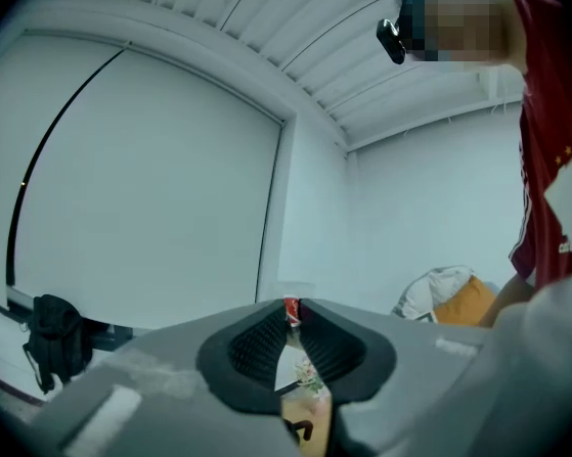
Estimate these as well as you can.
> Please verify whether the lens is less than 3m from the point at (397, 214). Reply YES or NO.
YES
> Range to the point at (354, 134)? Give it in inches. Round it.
The camera is 68in from the point at (354, 134).
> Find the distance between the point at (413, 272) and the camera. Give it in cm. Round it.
It's about 120cm away.
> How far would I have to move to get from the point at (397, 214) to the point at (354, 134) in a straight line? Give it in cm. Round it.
Close to 118cm.
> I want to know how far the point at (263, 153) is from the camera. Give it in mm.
Close to 1272mm.
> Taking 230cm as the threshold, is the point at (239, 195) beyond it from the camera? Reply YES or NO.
NO
